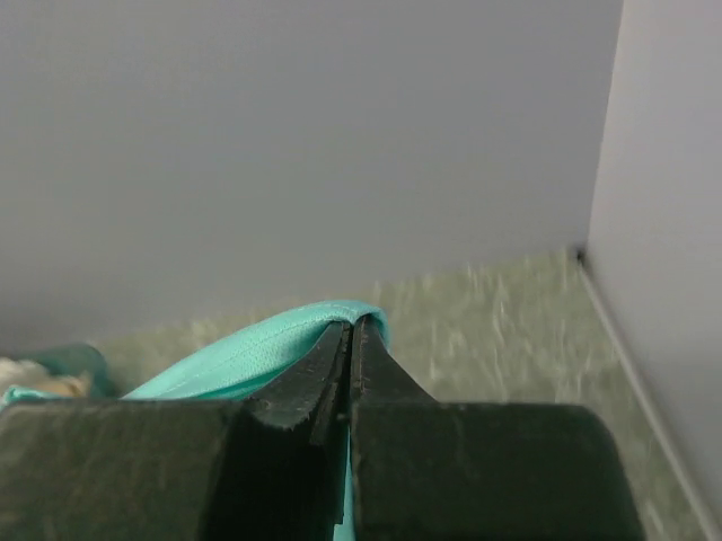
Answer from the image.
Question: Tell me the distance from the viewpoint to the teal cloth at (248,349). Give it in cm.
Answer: 13.6 cm

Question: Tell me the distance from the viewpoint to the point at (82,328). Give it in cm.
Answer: 86.8 cm

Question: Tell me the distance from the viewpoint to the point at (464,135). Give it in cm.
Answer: 58.8 cm

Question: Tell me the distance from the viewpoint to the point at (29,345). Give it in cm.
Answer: 90.4 cm

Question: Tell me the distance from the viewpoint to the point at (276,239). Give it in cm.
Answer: 71.4 cm

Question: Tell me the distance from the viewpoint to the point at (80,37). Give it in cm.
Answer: 48.5 cm

